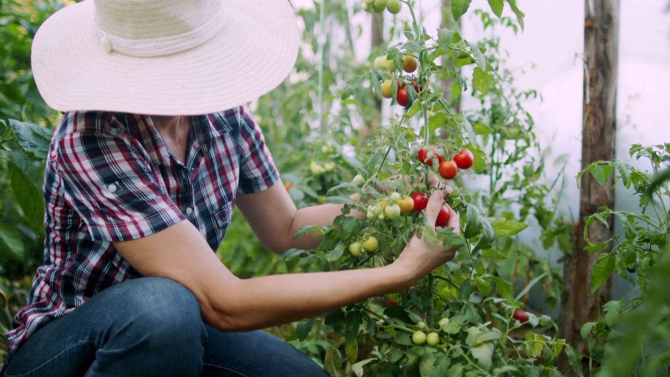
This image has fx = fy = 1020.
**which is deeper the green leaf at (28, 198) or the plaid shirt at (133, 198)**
the green leaf

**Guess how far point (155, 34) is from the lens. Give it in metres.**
about 1.56 m

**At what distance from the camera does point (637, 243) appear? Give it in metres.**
about 1.58 m

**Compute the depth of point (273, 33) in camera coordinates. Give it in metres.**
about 1.74 m

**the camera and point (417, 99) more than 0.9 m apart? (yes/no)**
yes

